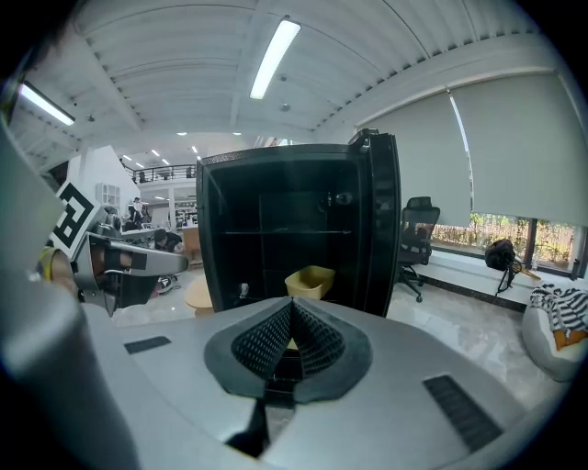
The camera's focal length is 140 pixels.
[INFO] camera depth of point (222, 199) (m): 0.31
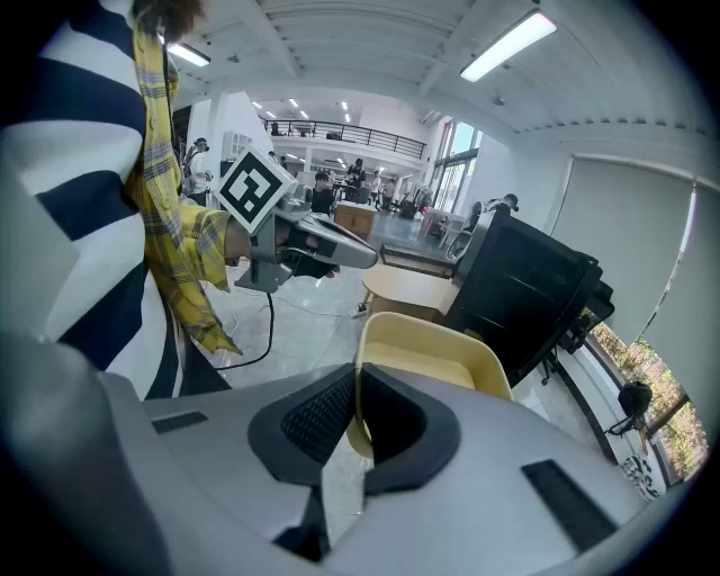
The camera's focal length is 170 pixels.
[INFO] camera depth of point (316, 348) (m): 1.04
